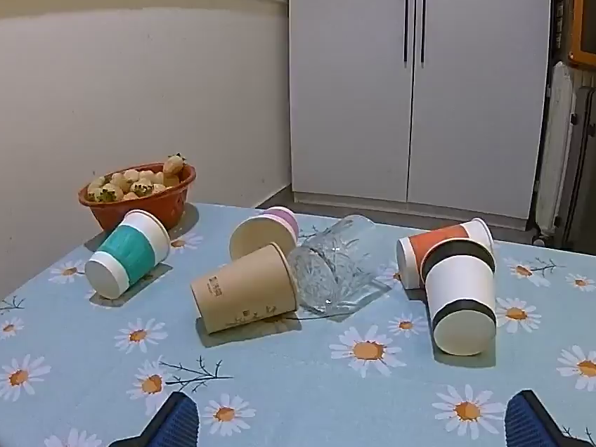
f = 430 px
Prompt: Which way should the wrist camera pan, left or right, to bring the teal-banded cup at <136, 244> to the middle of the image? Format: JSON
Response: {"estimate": "left"}

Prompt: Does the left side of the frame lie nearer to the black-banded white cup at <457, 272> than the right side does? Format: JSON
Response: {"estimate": "no"}

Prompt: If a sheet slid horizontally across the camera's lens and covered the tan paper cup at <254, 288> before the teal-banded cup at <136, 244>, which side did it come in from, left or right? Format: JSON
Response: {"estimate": "right"}

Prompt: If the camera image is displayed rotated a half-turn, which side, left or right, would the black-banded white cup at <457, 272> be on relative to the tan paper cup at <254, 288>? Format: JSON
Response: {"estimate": "left"}

